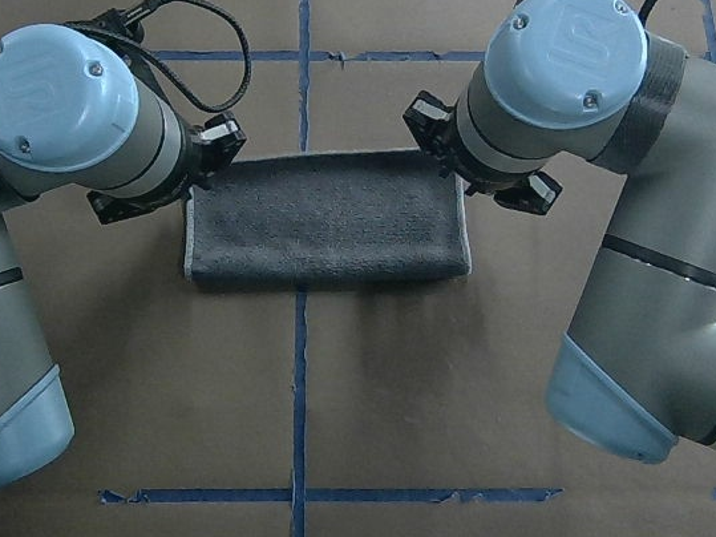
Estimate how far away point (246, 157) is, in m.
0.855
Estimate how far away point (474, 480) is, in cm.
76.1
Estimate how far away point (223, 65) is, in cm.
89.2
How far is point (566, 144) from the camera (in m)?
0.523
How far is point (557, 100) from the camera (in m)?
0.474
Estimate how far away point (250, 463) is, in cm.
76.3
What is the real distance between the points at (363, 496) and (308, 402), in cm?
8.7
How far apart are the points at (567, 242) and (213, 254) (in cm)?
31.6
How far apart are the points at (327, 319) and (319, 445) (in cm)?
10.5
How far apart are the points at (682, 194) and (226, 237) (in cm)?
43.1
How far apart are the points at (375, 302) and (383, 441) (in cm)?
11.8
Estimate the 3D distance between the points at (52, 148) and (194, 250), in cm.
35.2
